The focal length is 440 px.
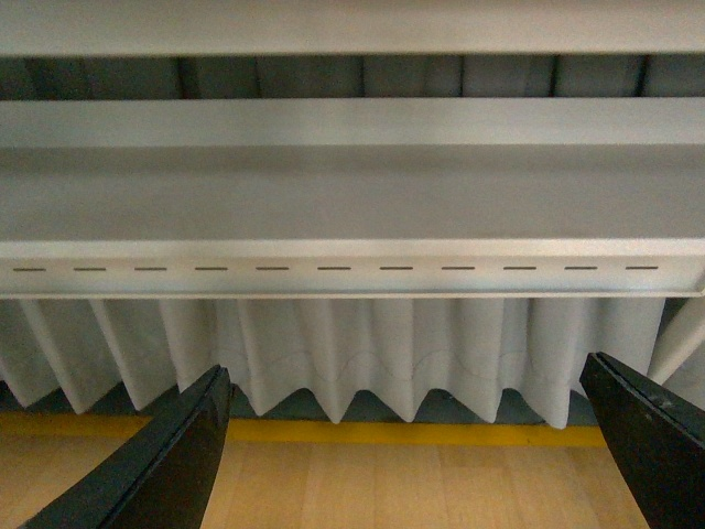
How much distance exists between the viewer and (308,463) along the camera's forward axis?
0.798m

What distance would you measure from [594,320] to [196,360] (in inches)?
25.51

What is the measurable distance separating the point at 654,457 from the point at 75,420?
3.422ft

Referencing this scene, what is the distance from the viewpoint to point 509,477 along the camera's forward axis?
775 millimetres

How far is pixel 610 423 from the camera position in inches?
3.57

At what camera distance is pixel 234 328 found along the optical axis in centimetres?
74.3

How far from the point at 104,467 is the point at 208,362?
0.754 meters

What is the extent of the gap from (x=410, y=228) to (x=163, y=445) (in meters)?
0.480

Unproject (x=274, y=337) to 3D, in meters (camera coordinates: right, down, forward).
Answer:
(-0.130, 0.113, 0.733)

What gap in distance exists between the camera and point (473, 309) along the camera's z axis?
26.95 inches

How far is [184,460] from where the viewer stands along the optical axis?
0.255 ft

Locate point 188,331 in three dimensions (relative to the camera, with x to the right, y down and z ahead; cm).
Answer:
(-25.7, 9.6, 68.6)

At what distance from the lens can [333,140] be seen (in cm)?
53.0

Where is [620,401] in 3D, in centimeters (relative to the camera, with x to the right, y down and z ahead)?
(5.3, 2.6, 8.7)

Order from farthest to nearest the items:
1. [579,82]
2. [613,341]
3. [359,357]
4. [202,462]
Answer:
[359,357] > [613,341] > [579,82] > [202,462]

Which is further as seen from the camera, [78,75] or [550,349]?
[550,349]

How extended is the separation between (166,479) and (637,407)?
3.37 inches

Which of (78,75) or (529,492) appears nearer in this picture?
(78,75)

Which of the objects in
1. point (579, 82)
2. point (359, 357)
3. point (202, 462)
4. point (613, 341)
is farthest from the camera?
point (359, 357)

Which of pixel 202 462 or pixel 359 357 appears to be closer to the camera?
pixel 202 462

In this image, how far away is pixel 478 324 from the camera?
2.184 feet

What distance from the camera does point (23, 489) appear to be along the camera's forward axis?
0.773 m
